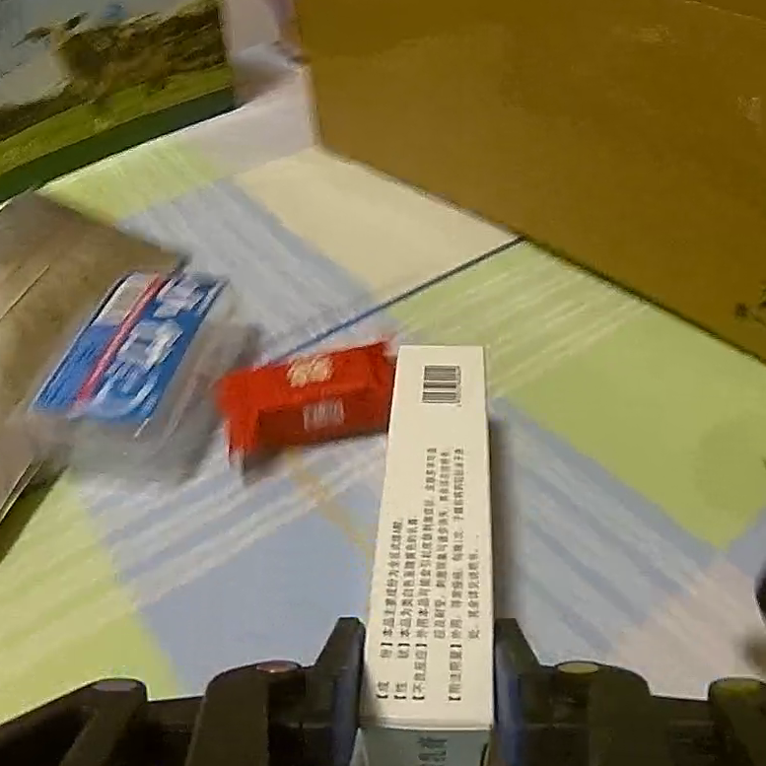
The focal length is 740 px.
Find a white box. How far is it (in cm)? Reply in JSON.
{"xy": [431, 605], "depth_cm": 14.4}
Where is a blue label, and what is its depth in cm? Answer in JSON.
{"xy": [112, 374], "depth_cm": 23.5}
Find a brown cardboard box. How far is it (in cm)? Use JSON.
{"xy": [748, 138], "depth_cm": 21.8}
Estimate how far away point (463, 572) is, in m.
0.15
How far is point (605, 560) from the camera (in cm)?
21.0
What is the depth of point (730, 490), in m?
0.23
